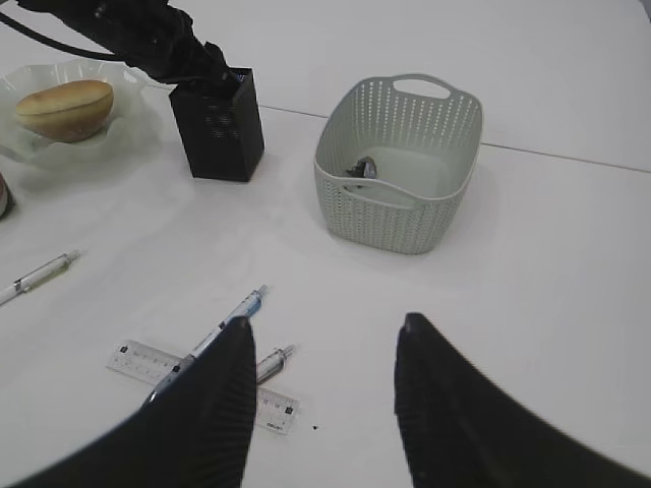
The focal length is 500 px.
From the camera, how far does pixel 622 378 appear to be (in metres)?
0.43

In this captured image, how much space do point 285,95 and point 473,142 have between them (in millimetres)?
314

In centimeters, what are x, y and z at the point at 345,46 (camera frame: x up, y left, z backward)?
(30.5, -3.0, -85.5)

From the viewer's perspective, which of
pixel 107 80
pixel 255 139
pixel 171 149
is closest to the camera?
pixel 255 139

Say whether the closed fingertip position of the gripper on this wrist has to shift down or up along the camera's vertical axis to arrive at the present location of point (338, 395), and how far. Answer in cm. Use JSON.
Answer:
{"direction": "down", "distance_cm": 11.5}

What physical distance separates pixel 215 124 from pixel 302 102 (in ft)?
0.71

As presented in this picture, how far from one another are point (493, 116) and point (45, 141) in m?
0.60

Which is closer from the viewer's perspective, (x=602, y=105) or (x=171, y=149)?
(x=171, y=149)

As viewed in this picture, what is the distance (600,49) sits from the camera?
85.8cm

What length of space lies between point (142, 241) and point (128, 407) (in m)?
0.18

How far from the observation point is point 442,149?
0.62 m

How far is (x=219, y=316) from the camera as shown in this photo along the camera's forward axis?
0.46 m

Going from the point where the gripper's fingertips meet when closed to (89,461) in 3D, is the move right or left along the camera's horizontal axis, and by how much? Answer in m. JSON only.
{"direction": "left", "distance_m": 0.030}

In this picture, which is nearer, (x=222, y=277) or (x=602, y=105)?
(x=222, y=277)

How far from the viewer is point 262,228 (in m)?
0.55

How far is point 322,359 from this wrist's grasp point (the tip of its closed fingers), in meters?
0.33

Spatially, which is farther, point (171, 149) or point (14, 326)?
point (171, 149)

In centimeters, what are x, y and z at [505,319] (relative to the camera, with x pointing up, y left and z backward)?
(-8.8, -16.5, -46.6)

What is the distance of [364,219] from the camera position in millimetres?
489

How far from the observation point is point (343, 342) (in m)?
0.45

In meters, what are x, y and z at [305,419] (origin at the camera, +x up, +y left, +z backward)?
(-0.154, 0.017, -0.396)

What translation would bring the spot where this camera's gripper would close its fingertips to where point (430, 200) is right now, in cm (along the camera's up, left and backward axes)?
(4.7, -9.3, -32.3)

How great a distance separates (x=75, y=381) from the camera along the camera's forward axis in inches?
16.31

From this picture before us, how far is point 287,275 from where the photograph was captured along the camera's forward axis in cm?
49.9

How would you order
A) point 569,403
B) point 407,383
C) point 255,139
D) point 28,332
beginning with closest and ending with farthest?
point 407,383
point 569,403
point 28,332
point 255,139

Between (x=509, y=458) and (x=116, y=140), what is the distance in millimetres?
633

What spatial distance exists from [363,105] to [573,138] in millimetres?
295
